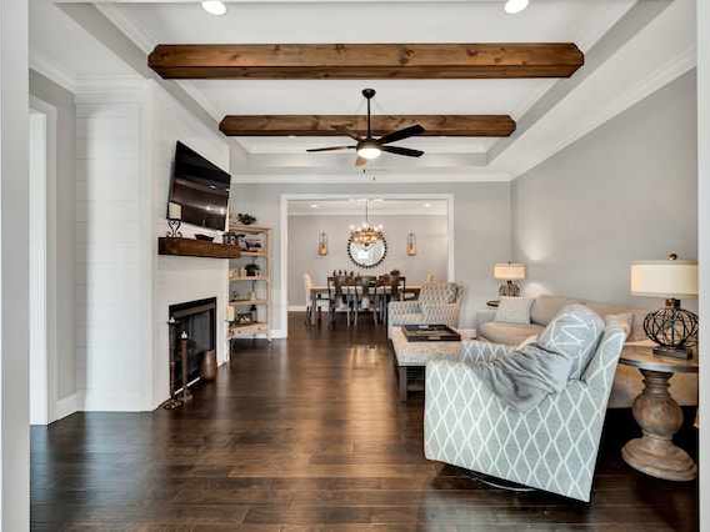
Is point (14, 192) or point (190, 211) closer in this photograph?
point (14, 192)

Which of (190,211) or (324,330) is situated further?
(324,330)

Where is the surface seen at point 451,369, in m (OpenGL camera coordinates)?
(0.53, -0.57, -2.11)

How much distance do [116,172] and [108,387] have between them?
1.76m

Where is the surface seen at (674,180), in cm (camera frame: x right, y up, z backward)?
(246, 66, -291)

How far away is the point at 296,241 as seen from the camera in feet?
34.6

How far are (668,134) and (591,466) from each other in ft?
8.70

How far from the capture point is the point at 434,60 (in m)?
3.10

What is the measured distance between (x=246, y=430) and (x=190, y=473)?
59cm

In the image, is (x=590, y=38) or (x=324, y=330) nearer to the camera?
(x=590, y=38)

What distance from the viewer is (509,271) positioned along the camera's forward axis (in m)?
5.50

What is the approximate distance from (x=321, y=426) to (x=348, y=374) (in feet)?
4.38

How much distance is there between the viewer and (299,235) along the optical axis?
415 inches

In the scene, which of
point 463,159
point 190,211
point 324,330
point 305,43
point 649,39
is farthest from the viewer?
point 324,330

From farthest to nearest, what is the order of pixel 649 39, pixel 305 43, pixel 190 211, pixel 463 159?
pixel 463 159
pixel 190 211
pixel 305 43
pixel 649 39

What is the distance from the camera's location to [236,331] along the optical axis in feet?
18.7

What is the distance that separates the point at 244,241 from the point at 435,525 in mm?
4969

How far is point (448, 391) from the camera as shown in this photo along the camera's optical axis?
211 centimetres

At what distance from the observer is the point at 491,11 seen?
2.70 metres

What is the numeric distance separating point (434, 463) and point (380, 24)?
305cm

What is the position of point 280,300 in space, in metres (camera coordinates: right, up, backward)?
(-1.22, -0.57, -6.41)

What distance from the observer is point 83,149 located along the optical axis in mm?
3258

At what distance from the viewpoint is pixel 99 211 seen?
10.7ft
